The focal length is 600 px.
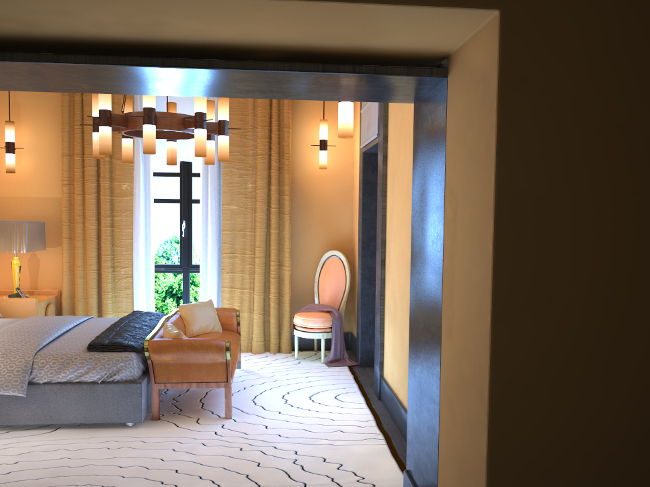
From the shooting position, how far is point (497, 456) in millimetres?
1998

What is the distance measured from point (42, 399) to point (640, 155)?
394cm

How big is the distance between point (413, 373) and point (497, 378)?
3.43 ft

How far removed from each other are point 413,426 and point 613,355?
1.24m

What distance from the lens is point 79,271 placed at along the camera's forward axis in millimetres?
6287

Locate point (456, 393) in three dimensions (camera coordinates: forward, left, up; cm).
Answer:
(233, -51, -59)

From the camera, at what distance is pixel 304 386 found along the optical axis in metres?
5.28

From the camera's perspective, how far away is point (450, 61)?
8.05 feet

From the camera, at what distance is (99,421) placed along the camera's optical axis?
4170 mm

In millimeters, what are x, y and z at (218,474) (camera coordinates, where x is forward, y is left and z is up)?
(3471, 625, -1352)

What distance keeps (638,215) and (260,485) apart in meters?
2.43

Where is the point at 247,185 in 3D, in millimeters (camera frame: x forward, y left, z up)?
(6489, 840, 636)

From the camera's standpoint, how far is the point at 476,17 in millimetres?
2004

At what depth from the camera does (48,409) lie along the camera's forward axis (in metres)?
4.13

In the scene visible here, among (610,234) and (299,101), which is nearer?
(610,234)

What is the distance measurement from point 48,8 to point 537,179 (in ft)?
5.58

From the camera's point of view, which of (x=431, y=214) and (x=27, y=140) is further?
(x=27, y=140)

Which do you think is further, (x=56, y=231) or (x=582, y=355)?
(x=56, y=231)

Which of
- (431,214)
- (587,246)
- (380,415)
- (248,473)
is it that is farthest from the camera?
(380,415)

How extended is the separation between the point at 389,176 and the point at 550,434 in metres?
3.02

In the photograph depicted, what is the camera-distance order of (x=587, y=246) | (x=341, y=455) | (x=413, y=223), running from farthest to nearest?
(x=341, y=455) > (x=413, y=223) > (x=587, y=246)

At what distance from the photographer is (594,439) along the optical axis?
2028mm

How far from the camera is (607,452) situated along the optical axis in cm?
203
